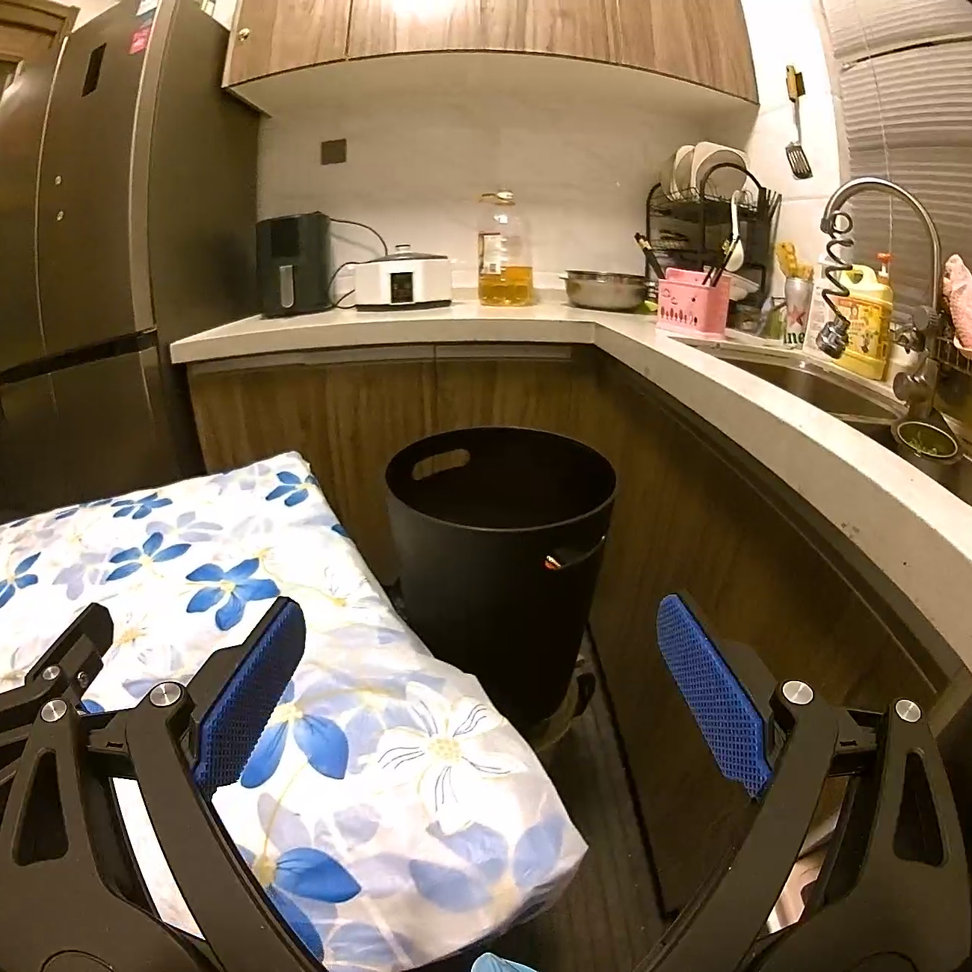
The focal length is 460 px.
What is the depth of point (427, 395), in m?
0.968
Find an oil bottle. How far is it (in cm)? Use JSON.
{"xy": [504, 251], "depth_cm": 114.0}
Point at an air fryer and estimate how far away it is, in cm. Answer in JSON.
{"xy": [293, 262], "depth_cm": 109.6}
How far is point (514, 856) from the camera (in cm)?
18.1
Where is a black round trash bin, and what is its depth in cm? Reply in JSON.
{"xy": [499, 546], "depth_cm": 33.8}
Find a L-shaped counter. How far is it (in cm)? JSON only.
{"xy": [562, 318], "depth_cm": 93.1}
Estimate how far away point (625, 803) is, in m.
0.678
